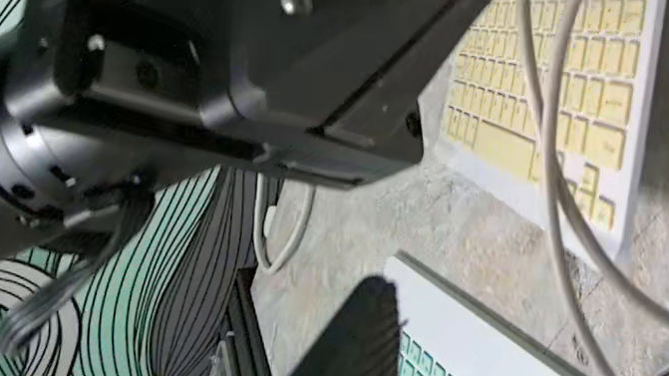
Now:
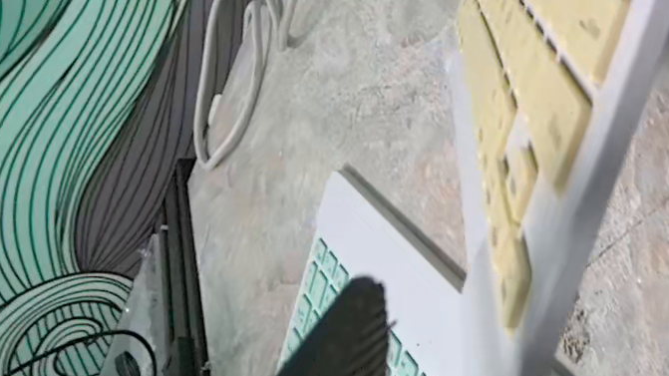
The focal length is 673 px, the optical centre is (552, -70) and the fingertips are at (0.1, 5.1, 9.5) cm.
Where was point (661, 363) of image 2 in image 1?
[640, 351]
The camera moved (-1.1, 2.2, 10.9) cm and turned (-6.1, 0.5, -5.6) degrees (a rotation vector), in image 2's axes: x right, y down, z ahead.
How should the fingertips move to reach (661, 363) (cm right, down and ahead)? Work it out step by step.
Match in image 1: (640, 351)
Lens distortion: small, but non-square pixels can throw off triangulation
Depth by eye ≈ 19.5 cm
Right of the camera ≈ 3.2 cm
Down from the camera ≈ 11.7 cm
Offset = (right, down, depth) - fingertips = (3.2, 11.7, 19.5) - (0.1, 5.1, 9.5) = (3.1, 6.6, 10.0) cm
Between the fingers? no
